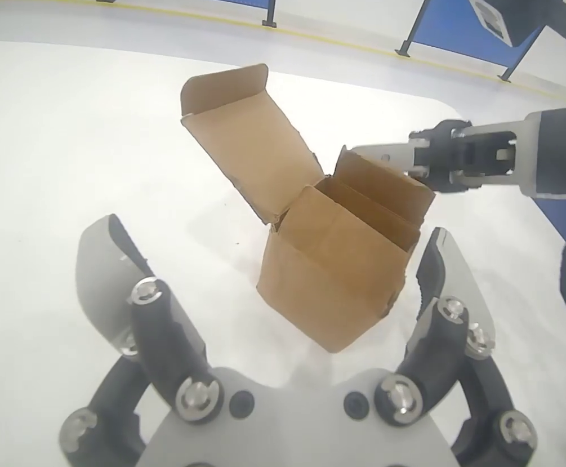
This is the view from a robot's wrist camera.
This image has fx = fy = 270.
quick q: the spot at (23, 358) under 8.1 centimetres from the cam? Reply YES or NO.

NO

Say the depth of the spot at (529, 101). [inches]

104.5 inches

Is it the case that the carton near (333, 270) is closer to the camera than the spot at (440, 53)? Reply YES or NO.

YES

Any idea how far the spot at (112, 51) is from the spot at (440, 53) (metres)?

3.510 metres

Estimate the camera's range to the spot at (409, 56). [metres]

2.741 metres

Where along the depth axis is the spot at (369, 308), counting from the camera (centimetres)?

13.9 centimetres

